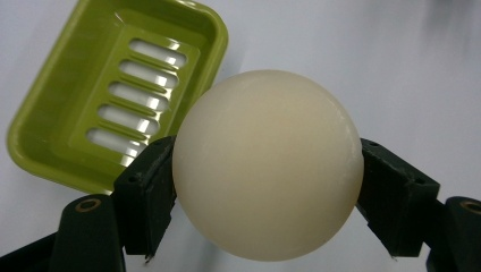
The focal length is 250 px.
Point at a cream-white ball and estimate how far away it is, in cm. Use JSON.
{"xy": [268, 168], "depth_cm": 7.5}
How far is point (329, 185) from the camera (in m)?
0.076
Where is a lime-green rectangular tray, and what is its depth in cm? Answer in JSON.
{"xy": [129, 70], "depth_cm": 17.4}
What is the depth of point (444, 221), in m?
0.063
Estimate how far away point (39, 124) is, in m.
0.143
